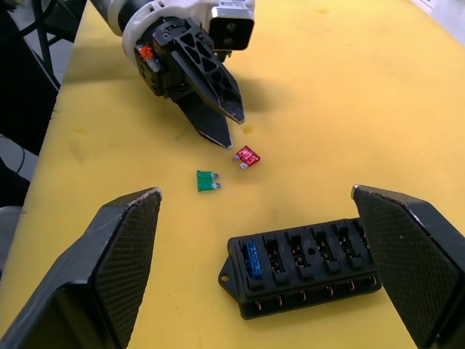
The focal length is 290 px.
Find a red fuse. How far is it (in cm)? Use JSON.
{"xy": [249, 158], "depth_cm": 25.5}
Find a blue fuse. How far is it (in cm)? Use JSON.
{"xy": [256, 269], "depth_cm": 17.4}
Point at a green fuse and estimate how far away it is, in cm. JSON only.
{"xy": [205, 183], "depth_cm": 23.5}
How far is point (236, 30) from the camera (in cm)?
25.8
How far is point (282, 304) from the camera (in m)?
0.18
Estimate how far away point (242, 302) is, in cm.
17.1
